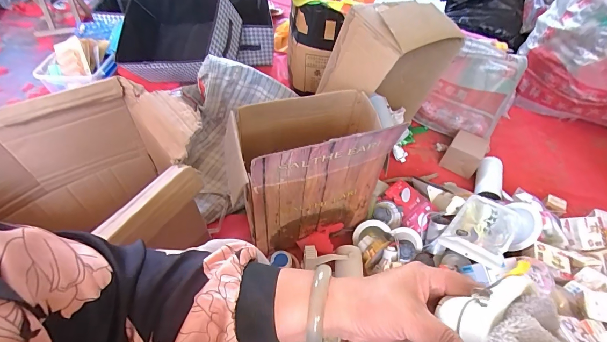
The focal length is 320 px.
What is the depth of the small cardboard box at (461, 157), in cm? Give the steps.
Edge pixels: (478, 136), (454, 173)
Actual span ≈ 15.0 cm
Span in the image = √((478 - 454)² + (173 - 136)²) = 44 px
Depth = focal length · actual span / span in the image = 320 · 15.0 / 44 = 109.1 cm
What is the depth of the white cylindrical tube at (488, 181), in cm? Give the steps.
Edge pixels: (494, 156), (491, 199)
Actual span ≈ 13.7 cm
Span in the image = √((494 - 491)² + (199 - 156)²) = 43 px
Depth = focal length · actual span / span in the image = 320 · 13.7 / 43 = 102.0 cm
